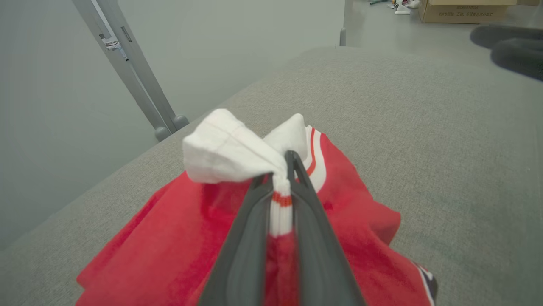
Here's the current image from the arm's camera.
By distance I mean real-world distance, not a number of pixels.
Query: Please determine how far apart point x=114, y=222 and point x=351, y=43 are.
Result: 171.6 centimeters
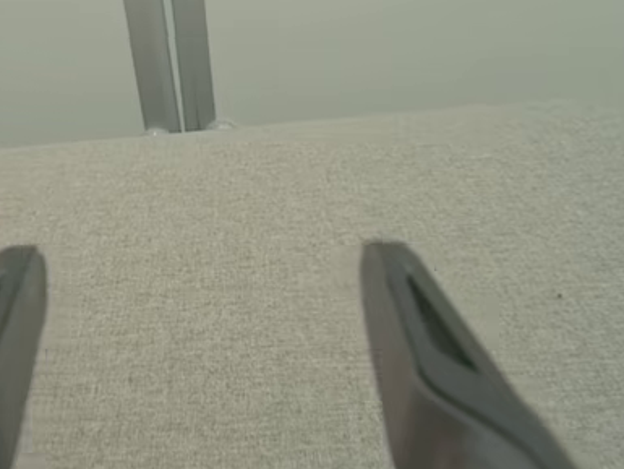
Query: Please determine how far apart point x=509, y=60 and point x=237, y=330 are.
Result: 57.4 centimeters
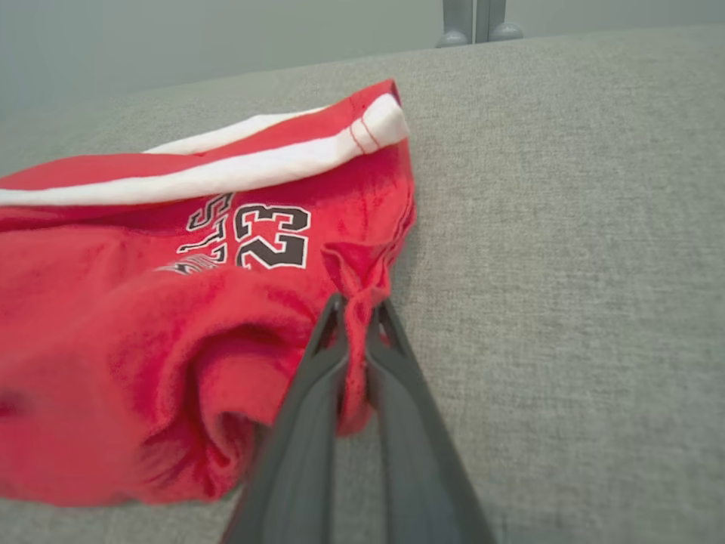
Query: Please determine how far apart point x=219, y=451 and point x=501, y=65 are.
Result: 22.4 centimeters
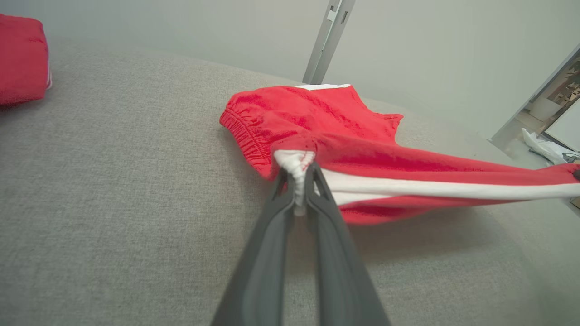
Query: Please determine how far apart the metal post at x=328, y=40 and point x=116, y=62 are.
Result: 60.4 centimeters
